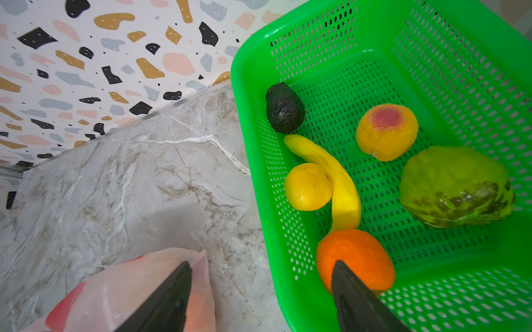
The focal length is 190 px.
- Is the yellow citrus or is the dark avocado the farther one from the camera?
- The dark avocado
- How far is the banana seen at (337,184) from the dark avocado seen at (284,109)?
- 119 millimeters
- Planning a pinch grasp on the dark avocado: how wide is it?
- 54 millimeters
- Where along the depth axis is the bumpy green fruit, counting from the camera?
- 158 millimeters
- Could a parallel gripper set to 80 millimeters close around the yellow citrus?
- Yes
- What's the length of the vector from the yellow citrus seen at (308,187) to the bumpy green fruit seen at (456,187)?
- 125 millimeters
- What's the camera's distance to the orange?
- 167 millimeters
